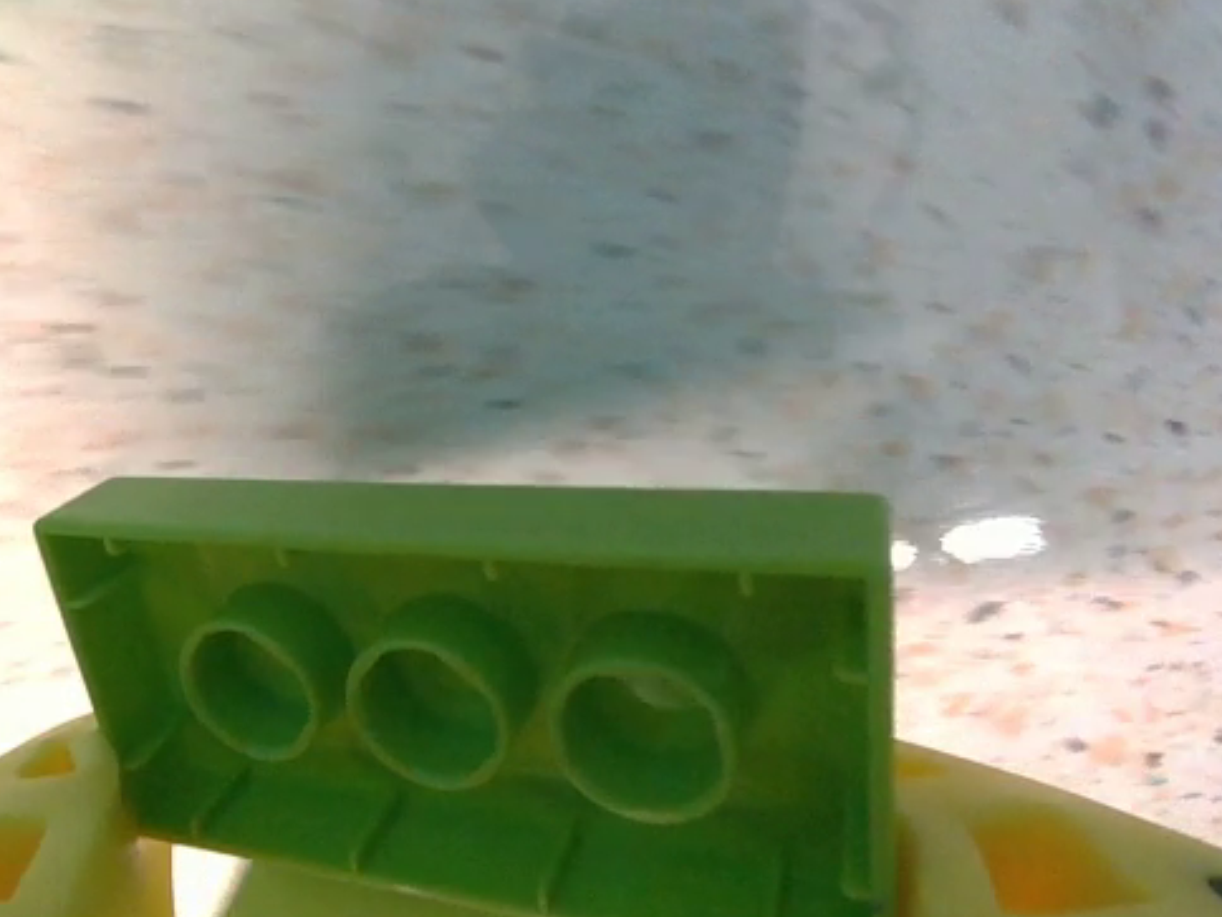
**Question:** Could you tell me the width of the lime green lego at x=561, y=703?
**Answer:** Roughly 3.3cm

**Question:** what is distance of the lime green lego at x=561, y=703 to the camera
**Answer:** Roughly 7.1cm

